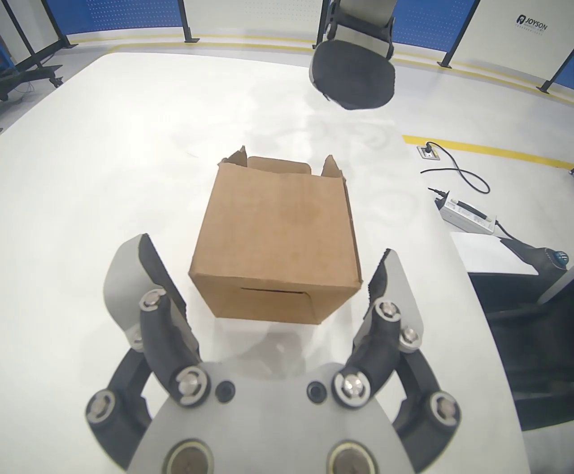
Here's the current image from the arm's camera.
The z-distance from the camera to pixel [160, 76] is 0.379 meters.
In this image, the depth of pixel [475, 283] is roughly 0.482 meters.
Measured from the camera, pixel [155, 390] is 0.134 meters away.
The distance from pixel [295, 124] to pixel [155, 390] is 0.348 meters.
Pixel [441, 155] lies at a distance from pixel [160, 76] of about 1.600 meters.
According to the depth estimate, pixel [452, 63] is 2.308 meters from the camera.
